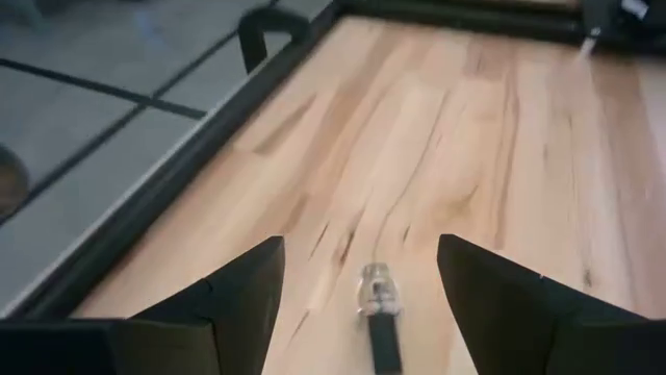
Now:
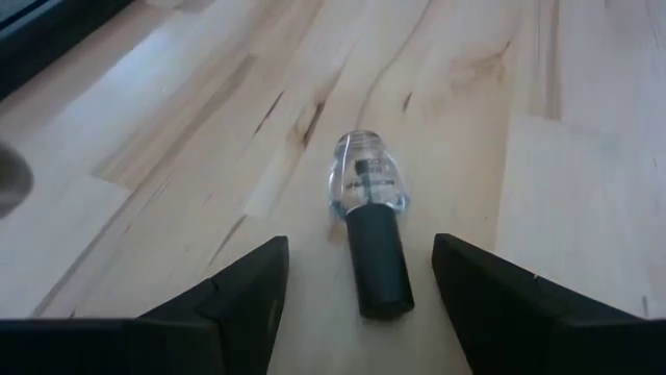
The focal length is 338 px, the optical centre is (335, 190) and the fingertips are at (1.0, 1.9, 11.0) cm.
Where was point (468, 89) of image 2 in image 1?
[445, 225]
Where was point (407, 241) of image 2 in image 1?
[402, 333]
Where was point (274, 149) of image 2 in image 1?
[324, 265]
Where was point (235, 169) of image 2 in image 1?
[301, 279]
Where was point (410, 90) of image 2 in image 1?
[408, 225]
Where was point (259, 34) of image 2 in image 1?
[310, 177]
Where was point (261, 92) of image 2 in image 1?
[314, 223]
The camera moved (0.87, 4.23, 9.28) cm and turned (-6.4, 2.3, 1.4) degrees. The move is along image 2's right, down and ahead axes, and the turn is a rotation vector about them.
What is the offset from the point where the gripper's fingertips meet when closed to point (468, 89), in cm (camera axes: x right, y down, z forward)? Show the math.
In image 1: (445, 225)
Lens distortion: small
With the camera's turn undone = (445, 225) rotated by (6.4, -2.3, -1.4) degrees = (430, 184)
Disparity in y = 184 - 89 = 95 px
Pixels from centre = 184 - 190 = -6 px
Depth = (focal length · move down - pixels from centre · move ahead) / disparity = (338 · 4.23 - (-6) · 9.28) / 95 = (1429.74 - (-55.68)) / 95 = 1485.42 / 95 = 15.6 cm
Right of the camera ≈ 6.3 cm
Down from the camera ≈ -4.8 cm
From the fingertips = (right, down, depth) - fingertips = (6.3, -4.8, 15.6) - (1.0, 1.9, 11.0) = (5.3, -6.7, 4.6) cm
If I closed now, would that point be between the fingertips? no
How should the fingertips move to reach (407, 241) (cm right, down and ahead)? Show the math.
In image 1: (402, 333)
Lens distortion: small
With the camera's turn undone = (402, 333) rotated by (6.4, -2.3, -1.4) degrees = (389, 288)
Disparity in y = 288 - 241 = 47 px
Pixels from centre = 288 - 190 = 98 px
Depth = (focal length · move down - pixels from centre · move ahead) / disparity = (338 · 4.23 - 98 · 9.28) / 47 = (1429.74 - 909.44) / 47 = 520.3 / 47 = 11.1 cm
Right of the camera = (x - centre x) · depth / focal length = (407 - 335) · 11.1 / 338 = 2.4 cm
Down from the camera = (y - centre y) · depth / focal length = (241 - 190) · 11.1 / 338 = 1.7 cm
From the fingertips = (right, down, depth) - fingertips = (2.4, 1.7, 11.1) - (1.0, 1.9, 11.0) = (1.4, -0.2, 0.1) cm
If I closed now, would that point be between the fingertips? yes
